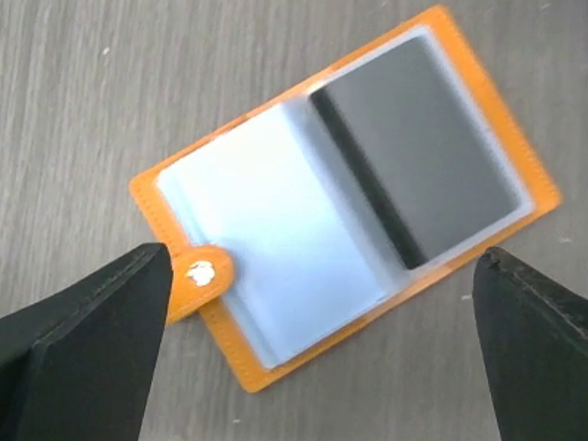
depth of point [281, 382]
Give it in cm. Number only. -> 27.4
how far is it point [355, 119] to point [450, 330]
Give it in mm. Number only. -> 100
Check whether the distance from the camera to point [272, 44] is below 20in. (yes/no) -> yes
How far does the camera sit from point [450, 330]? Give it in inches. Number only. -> 10.8
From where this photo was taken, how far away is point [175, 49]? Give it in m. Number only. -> 0.279
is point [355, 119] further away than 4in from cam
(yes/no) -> yes
